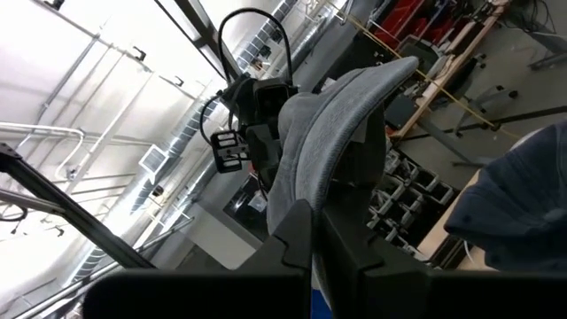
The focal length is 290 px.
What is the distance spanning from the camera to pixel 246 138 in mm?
381

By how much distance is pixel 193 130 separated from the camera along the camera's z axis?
401.5 cm

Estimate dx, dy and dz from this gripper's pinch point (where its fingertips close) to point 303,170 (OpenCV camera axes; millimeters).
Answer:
(-3, -15, 4)

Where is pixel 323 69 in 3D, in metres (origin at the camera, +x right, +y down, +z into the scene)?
(0.683, -1.608, 4.971)

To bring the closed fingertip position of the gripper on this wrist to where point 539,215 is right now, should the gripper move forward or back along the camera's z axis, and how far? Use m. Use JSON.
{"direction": "forward", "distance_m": 0.165}

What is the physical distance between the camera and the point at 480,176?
0.34 metres

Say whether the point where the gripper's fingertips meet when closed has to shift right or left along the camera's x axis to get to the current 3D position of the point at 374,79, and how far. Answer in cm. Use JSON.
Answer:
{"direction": "right", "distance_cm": 2.3}

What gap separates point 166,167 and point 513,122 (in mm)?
3957

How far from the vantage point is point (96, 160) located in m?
3.19

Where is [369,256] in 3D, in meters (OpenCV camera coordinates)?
(0.019, 0.021, 0.062)

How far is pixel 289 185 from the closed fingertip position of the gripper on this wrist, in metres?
0.02

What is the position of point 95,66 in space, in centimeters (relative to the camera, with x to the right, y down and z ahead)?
(-164.4, -82.7, 243.7)

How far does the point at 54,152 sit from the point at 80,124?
0.35 metres

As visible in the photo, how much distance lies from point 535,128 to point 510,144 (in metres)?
0.19

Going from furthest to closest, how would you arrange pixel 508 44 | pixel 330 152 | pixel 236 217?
pixel 236 217 → pixel 508 44 → pixel 330 152

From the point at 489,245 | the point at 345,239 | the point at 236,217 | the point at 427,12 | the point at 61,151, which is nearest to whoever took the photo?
the point at 345,239

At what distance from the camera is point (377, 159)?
130mm

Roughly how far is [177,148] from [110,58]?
5.312ft

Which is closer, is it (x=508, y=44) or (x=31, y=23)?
(x=31, y=23)

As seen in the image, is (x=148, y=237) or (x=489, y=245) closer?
(x=489, y=245)

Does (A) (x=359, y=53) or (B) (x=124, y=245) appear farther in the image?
(A) (x=359, y=53)

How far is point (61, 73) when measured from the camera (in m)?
2.23

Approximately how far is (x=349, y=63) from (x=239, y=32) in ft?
6.31

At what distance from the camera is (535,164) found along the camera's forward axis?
0.30 m

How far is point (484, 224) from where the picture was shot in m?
0.30

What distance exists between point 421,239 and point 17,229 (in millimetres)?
3661

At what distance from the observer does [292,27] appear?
4.68 metres
